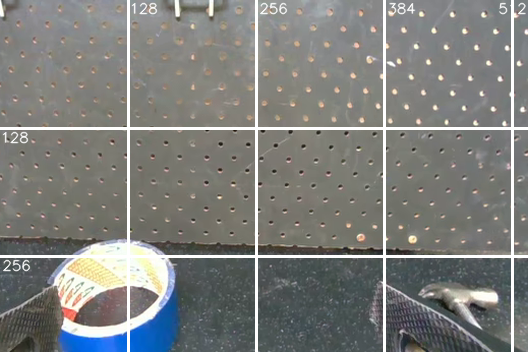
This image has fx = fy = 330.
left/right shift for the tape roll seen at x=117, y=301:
left 0.09 m
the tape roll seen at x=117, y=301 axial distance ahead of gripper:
0.13 m
